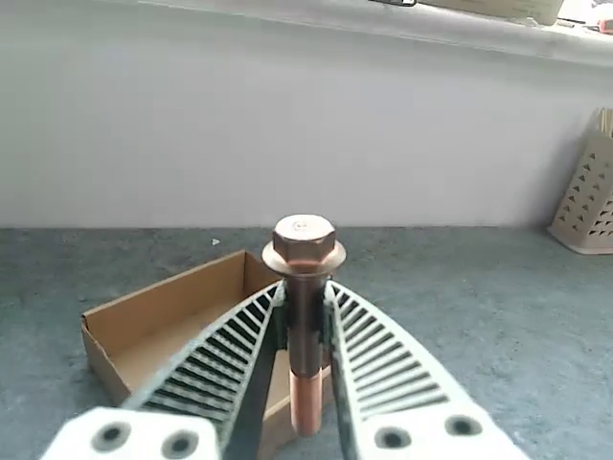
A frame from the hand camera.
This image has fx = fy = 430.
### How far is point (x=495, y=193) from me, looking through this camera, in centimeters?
60.5 cm

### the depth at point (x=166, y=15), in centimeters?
39.6 cm

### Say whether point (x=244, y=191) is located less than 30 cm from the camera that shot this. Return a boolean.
False

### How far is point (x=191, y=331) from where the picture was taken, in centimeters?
38.0 cm

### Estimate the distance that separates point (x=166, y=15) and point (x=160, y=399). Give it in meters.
0.398 m

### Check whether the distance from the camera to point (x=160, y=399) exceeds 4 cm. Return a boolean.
True

